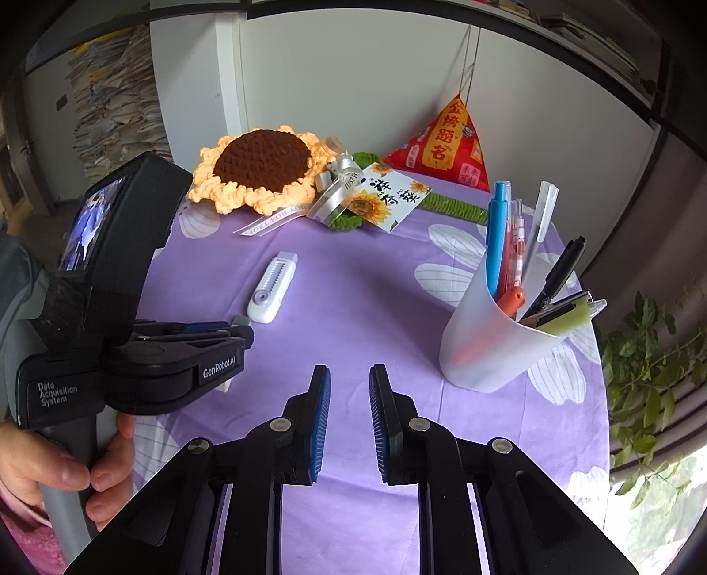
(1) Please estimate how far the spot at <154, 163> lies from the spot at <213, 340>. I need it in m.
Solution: 0.090 m.
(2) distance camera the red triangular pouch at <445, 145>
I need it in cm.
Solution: 40.3 cm.
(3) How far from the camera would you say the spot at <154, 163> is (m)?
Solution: 0.071 m.
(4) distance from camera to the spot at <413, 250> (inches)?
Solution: 11.2 in.
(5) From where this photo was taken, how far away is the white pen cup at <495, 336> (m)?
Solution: 0.140 m.
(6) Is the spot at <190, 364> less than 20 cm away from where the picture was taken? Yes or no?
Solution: Yes.
